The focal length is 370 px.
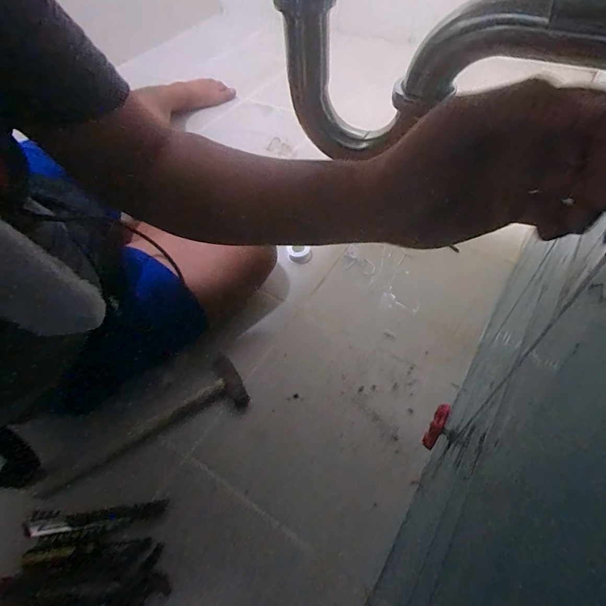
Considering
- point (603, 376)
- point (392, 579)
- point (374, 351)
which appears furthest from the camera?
point (374, 351)

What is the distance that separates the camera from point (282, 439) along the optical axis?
570 mm

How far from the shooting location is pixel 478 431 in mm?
546

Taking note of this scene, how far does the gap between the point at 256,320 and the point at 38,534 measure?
1.402 feet

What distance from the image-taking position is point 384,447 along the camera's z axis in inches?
21.69

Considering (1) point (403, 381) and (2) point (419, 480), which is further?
(1) point (403, 381)

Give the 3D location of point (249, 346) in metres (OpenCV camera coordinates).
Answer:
(-0.093, 0.075, 0.648)

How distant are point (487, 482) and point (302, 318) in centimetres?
37.9

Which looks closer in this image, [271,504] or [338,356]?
[271,504]

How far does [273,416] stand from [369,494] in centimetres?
17.7

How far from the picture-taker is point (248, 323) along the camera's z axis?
67.7 cm

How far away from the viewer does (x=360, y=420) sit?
57.6 centimetres

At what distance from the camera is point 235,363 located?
62.7 cm

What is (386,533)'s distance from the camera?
0.469m

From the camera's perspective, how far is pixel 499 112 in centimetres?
19.4

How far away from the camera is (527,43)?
0.204m

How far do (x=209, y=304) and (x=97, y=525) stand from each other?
0.334 m

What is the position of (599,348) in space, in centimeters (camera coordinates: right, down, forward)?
(40.3, 6.1, 50.5)

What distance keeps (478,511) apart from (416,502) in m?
0.079

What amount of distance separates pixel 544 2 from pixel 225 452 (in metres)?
0.578

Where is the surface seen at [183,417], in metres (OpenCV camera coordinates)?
(-0.185, 0.178, 0.577)

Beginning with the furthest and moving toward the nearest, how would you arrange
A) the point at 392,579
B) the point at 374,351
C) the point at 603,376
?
the point at 374,351
the point at 603,376
the point at 392,579

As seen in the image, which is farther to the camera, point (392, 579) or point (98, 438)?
point (98, 438)
